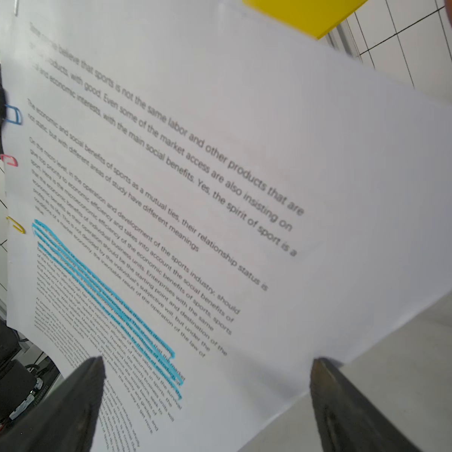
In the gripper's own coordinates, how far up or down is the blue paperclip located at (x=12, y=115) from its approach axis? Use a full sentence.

The up/down move of the end effector in its own frame that lines it up with the blue paperclip located at (x=12, y=115) is 3.0in up.

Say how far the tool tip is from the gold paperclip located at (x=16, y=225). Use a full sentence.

The gold paperclip located at (x=16, y=225) sits 6.9in from the gripper's fingertips.

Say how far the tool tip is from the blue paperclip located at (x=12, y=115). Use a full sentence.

The blue paperclip located at (x=12, y=115) sits 6.4in from the gripper's fingertips.

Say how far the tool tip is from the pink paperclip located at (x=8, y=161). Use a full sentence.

The pink paperclip located at (x=8, y=161) sits 6.7in from the gripper's fingertips.

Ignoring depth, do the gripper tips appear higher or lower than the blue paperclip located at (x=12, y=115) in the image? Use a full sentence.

In the image, the gripper tips appear lower than the blue paperclip located at (x=12, y=115).

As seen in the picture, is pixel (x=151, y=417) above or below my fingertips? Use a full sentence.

In the picture, pixel (x=151, y=417) is below the fingertips.

